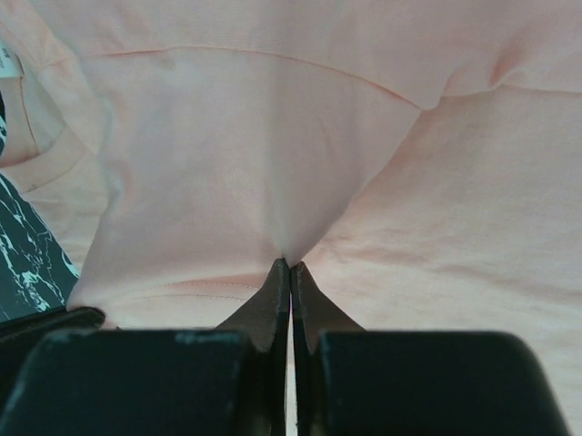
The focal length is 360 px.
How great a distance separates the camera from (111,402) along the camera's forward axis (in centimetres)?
3.0

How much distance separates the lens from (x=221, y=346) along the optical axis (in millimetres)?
34

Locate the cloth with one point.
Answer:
(274, 154)

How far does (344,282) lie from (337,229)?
0.033 m

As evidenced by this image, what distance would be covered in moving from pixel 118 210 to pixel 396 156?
0.159m

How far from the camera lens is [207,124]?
0.171 metres

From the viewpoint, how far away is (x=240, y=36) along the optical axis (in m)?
0.150

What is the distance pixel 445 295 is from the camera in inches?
7.04

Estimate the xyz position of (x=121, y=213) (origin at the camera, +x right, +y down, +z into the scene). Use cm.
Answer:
(-10.2, -0.5, 20.8)

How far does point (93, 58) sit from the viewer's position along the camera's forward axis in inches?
7.25

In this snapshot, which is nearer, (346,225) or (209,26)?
(209,26)

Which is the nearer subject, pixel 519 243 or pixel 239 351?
pixel 239 351

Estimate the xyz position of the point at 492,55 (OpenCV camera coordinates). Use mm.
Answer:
(70, -59, 125)

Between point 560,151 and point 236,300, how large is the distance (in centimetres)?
16.3

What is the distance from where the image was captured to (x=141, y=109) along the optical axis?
186 millimetres

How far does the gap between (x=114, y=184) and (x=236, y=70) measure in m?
0.112

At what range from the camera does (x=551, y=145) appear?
0.134 metres

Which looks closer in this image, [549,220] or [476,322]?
[549,220]
